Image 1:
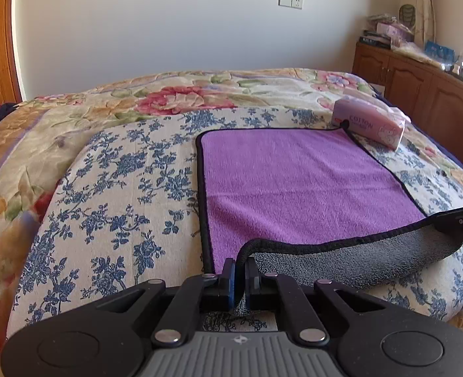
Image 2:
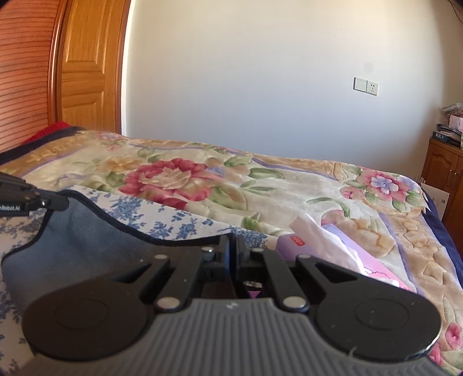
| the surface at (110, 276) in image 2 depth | 6.4 centimetres |
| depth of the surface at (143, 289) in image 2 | 6.0 centimetres |
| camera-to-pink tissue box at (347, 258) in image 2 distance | 15.1 centimetres |
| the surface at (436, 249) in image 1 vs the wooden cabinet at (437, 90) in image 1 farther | the wooden cabinet at (437, 90) in image 1 |
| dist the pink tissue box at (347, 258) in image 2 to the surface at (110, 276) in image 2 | 16.6 centimetres |
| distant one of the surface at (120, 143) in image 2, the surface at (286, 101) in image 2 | the surface at (286, 101) in image 2 |
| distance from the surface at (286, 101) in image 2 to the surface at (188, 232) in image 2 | 122.8 centimetres |
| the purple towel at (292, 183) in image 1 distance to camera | 28.8 centimetres |
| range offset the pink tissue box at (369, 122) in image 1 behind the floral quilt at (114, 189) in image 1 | 13.6 centimetres |
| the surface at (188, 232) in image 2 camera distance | 30.7 centimetres |
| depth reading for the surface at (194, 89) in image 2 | 142.8 centimetres |
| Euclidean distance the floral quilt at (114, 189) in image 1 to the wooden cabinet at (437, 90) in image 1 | 148.1 centimetres |
